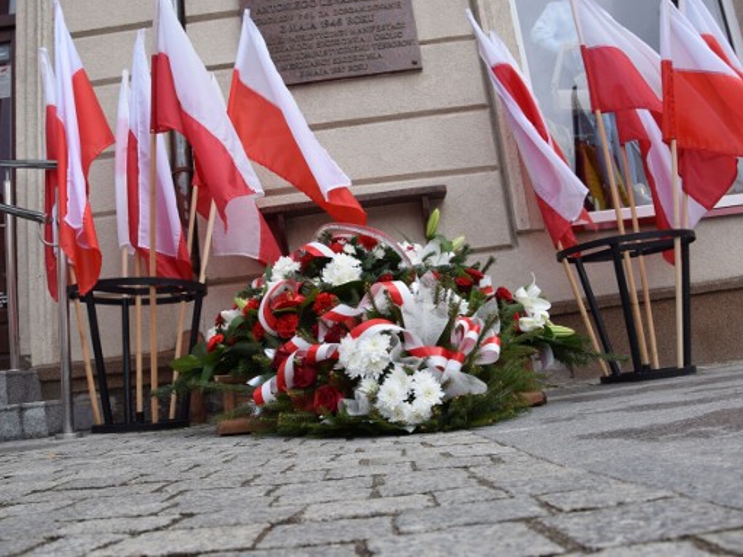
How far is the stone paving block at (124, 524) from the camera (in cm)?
113.3
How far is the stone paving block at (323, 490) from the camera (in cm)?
131.2
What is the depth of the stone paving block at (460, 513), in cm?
94.6
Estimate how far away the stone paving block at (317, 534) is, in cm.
93.9
